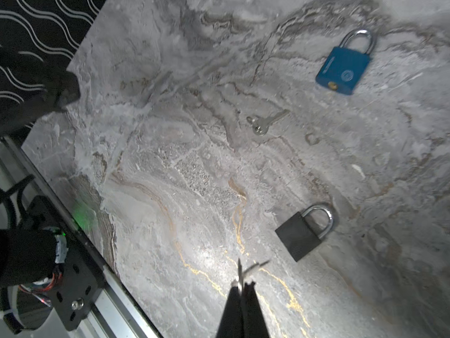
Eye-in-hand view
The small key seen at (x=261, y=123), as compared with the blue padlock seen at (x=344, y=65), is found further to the left in the image.
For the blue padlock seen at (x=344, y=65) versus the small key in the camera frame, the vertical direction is up.
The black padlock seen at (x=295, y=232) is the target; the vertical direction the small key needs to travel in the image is down.
